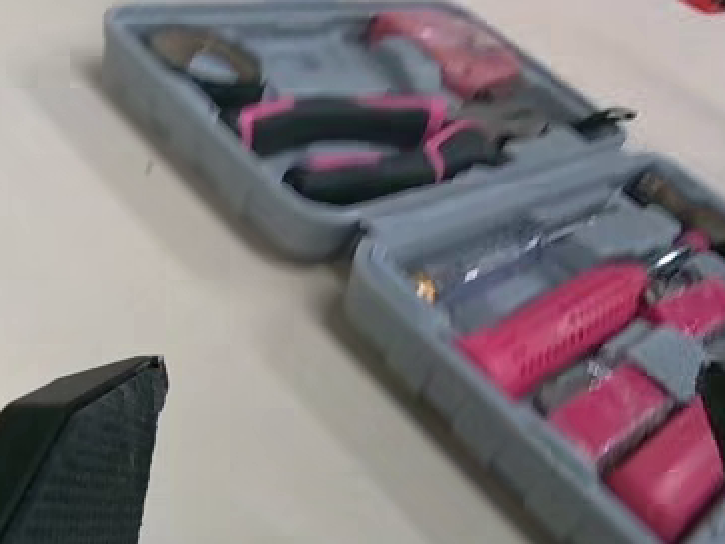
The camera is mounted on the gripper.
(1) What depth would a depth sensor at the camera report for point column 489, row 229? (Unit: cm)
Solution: Approximately 25.7 cm.
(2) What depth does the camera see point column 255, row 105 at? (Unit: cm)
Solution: Approximately 26.9 cm.
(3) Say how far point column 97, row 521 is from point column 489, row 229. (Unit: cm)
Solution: Approximately 19.6 cm.
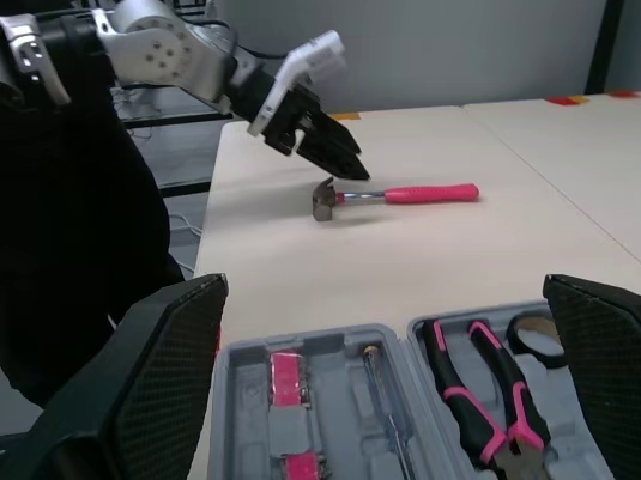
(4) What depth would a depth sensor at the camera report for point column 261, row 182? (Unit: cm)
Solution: Approximately 55.8 cm.
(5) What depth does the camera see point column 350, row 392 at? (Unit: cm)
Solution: Approximately 28.4 cm.
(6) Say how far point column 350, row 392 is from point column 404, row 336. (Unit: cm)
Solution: Approximately 6.7 cm.
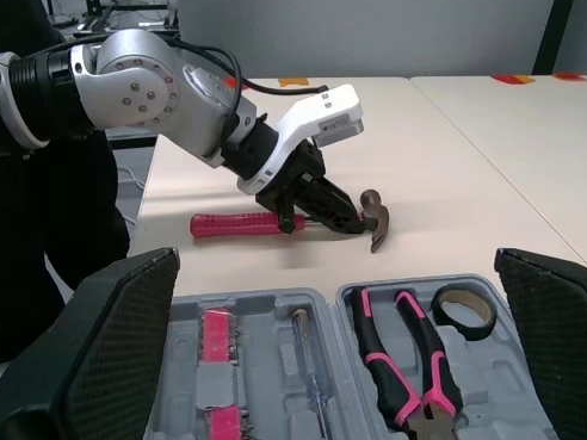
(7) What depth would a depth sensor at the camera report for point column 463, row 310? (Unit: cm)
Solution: Approximately 32.7 cm.
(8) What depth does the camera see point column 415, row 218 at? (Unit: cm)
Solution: Approximately 43.7 cm.
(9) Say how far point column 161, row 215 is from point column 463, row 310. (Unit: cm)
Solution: Approximately 28.1 cm.
